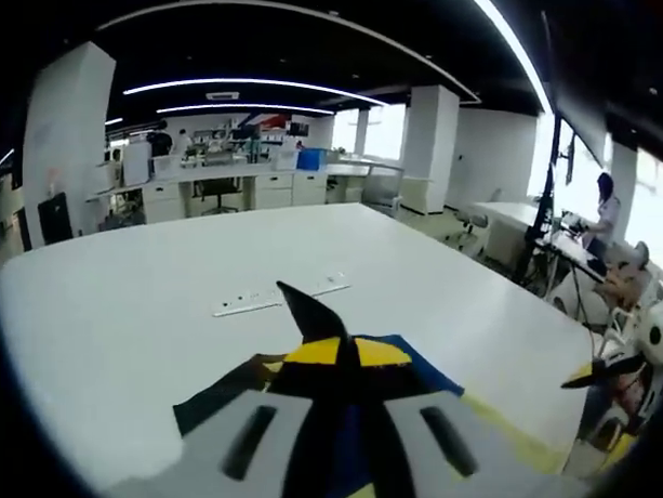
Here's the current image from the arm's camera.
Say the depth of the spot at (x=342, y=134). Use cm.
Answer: around 565.8 centimeters
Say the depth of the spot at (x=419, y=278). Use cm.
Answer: around 52.5 centimeters
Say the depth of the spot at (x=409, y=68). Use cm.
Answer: around 274.5 centimeters
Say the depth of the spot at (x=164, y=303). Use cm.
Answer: around 36.1 centimeters
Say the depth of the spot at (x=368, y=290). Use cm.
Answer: around 47.5 centimeters
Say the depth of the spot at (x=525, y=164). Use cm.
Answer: around 280.7 centimeters
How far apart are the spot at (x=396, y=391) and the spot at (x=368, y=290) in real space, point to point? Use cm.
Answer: around 41.3 centimeters
